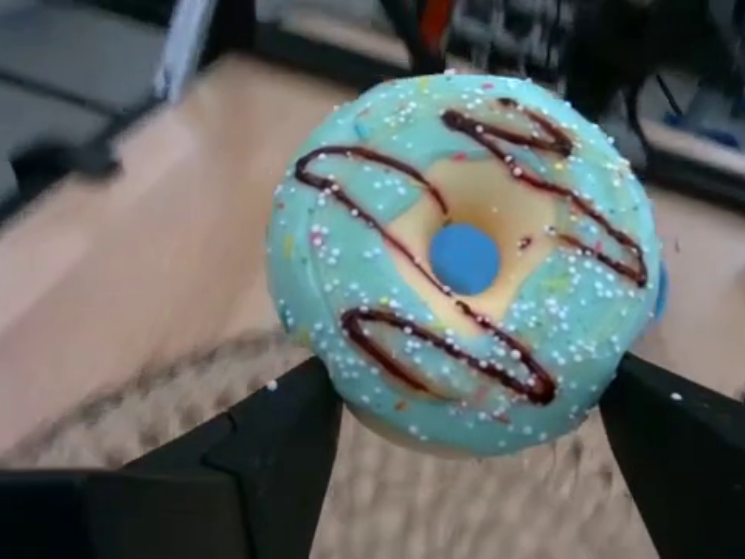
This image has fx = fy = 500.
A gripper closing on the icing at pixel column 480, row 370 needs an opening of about 2.8in.
